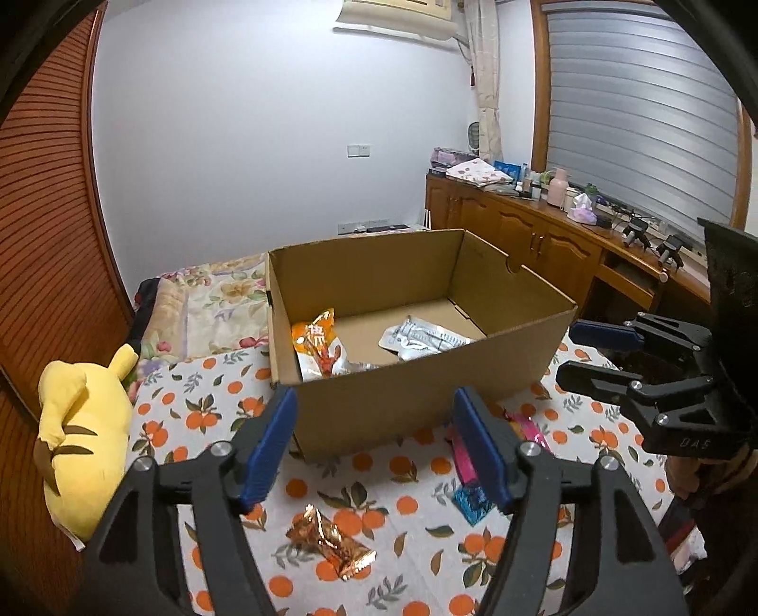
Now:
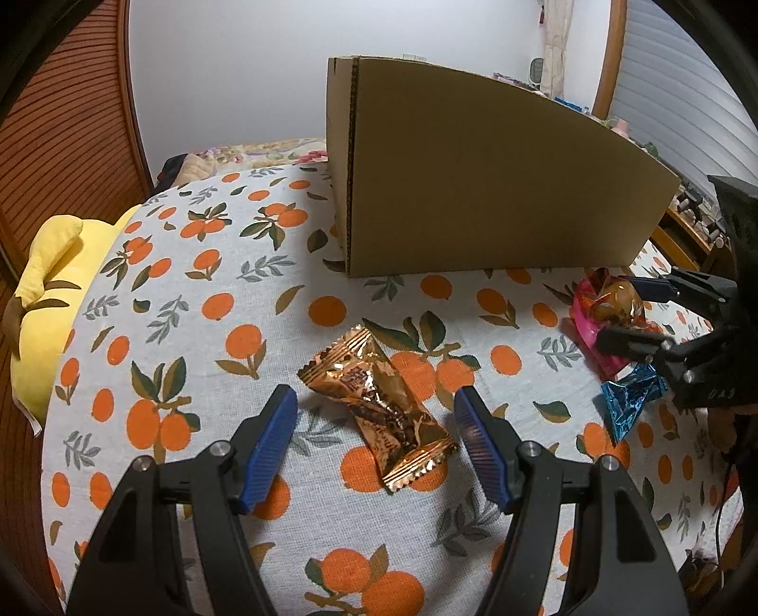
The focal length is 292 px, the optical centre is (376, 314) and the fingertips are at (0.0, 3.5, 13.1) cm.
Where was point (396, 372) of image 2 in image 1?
[335, 527]
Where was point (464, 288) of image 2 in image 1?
[380, 460]
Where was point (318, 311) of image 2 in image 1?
[291, 489]
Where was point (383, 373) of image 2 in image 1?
[327, 530]
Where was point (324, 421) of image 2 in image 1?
[303, 550]
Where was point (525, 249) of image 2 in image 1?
[433, 409]
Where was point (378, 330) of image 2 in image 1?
[326, 498]
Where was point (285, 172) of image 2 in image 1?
[250, 358]
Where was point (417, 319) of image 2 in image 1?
[349, 488]
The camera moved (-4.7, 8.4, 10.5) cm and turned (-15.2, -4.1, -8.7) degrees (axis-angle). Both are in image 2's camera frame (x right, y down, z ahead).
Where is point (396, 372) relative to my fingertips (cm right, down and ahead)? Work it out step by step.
Match in image 1: (335, 527)
Lens distortion: too large to triangulate
Estimated depth ≈ 11.7 cm
Right of the camera = (x - centre x) × depth / focal length = (396 - 376) × 11.7 / 292 = 0.8 cm
Down from the camera = (y - centre y) × depth / focal length = (372 - 314) × 11.7 / 292 = 2.3 cm
From the fingertips = (right, down, depth) - fingertips = (0.8, 2.3, 11.7) - (0.0, 3.5, 13.1) = (0.8, -1.2, -1.4) cm
Between the fingers? maybe
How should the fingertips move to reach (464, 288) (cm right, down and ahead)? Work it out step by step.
Match in image 1: (380, 460)
Lens distortion: too large to triangulate
Estimated depth ≈ 17.5 cm
Right of the camera = (x - centre x) × depth / focal length = (464 - 376) × 17.5 / 292 = 5.3 cm
Down from the camera = (y - centre y) × depth / focal length = (288 - 314) × 17.5 / 292 = -1.6 cm
From the fingertips = (right, down, depth) - fingertips = (5.3, -1.6, 17.5) - (0.0, 3.5, 13.1) = (5.3, -5.1, 4.4) cm
Between the fingers? no
